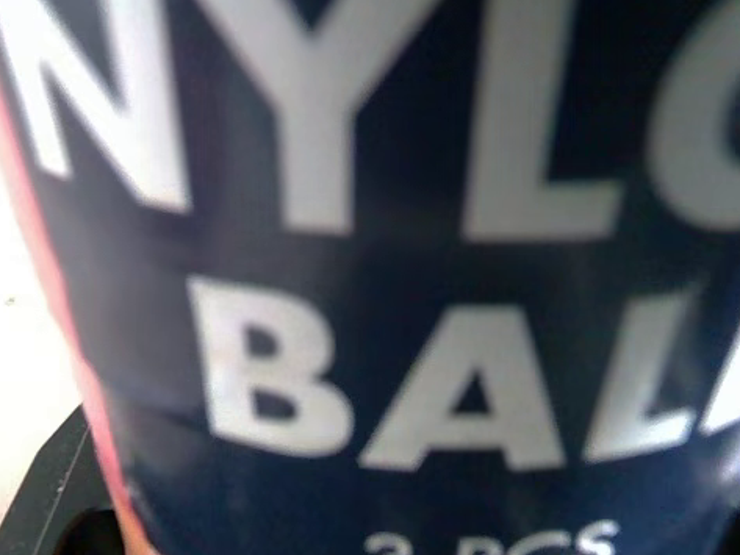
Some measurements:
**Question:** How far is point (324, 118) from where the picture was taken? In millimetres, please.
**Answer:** 38 millimetres.

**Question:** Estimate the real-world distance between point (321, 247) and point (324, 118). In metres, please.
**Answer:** 0.01 metres.

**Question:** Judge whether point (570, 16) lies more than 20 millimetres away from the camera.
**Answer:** Yes.

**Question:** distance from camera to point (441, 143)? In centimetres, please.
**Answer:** 4 centimetres.

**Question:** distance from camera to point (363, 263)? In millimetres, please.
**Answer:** 42 millimetres.

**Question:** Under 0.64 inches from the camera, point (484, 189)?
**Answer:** No.

